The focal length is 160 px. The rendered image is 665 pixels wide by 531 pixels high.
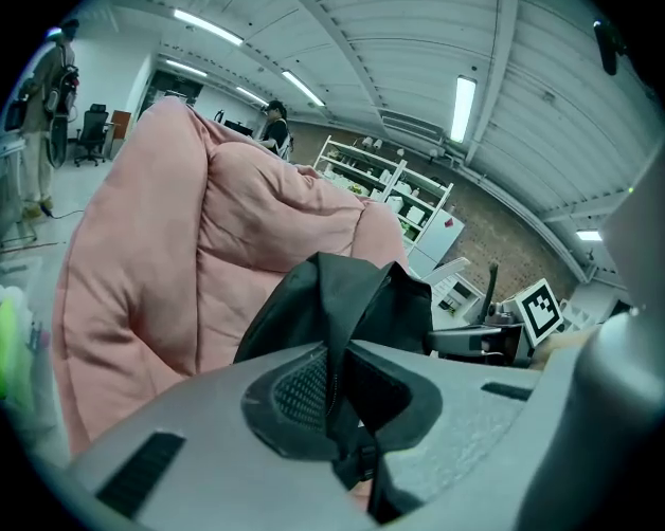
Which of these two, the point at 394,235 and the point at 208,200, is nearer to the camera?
the point at 208,200

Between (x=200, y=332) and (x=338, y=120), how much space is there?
5.516 metres

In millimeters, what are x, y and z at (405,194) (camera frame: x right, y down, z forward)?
(1418, -1403, 2810)

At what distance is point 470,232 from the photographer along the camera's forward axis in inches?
105.43

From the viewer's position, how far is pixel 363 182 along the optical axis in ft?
10.920

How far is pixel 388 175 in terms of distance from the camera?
9.665 ft

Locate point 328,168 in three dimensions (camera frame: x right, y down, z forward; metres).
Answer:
(-0.096, -2.386, 3.565)

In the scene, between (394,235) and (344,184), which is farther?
(344,184)

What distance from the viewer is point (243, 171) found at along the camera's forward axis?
0.719 ft

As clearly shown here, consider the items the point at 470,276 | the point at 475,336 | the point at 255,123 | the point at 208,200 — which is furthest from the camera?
the point at 255,123

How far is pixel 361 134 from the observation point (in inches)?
134.62

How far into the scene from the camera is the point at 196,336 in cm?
19.7

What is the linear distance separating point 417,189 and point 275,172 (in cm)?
335.1

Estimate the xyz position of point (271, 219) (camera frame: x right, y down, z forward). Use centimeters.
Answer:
(-10.9, -8.2, 26.9)

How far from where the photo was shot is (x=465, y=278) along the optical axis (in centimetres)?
286.2

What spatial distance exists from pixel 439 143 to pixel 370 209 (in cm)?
334.3

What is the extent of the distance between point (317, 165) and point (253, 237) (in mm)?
4366

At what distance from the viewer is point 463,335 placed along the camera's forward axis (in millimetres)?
148

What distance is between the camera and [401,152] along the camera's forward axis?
2.772 metres

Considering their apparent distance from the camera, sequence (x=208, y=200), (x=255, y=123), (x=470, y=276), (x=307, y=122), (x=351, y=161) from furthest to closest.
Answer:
(x=255, y=123) > (x=307, y=122) > (x=351, y=161) > (x=470, y=276) > (x=208, y=200)

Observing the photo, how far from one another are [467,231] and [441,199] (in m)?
0.932

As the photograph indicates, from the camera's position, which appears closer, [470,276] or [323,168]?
[470,276]

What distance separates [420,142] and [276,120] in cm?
279.9
